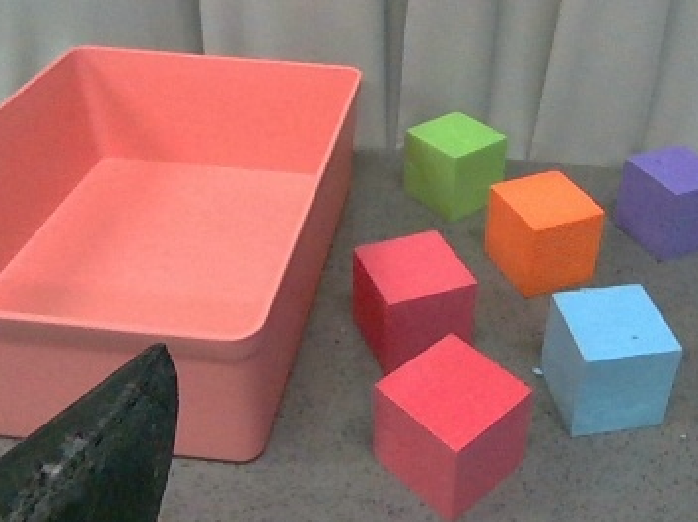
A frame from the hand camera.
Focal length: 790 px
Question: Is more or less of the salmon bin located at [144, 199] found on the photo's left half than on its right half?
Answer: more

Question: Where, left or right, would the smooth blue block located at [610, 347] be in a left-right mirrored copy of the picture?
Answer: left

